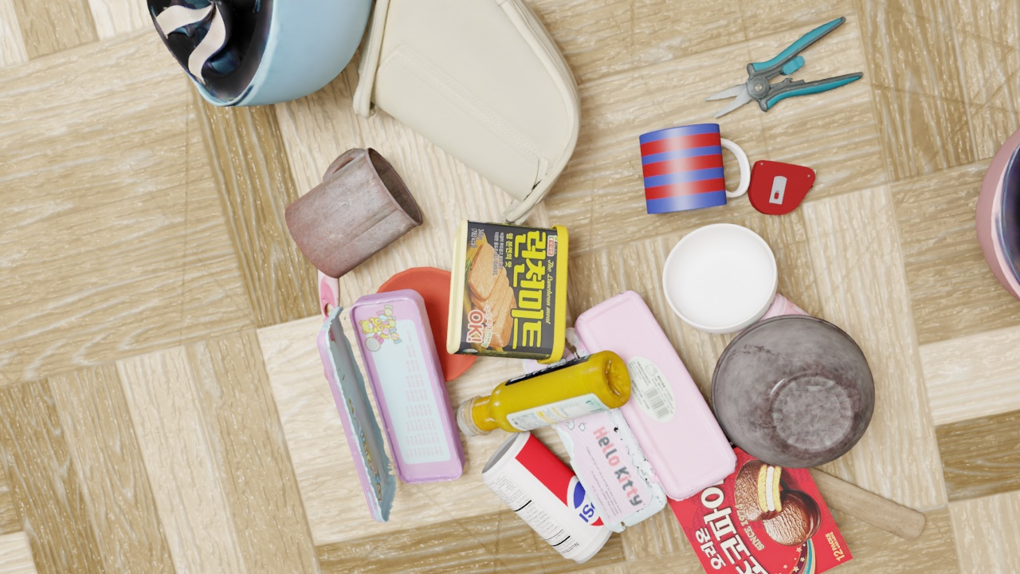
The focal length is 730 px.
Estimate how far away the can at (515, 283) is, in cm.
70.1
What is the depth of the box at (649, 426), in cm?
70.7
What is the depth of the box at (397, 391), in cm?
70.4
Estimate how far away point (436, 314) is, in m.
0.739
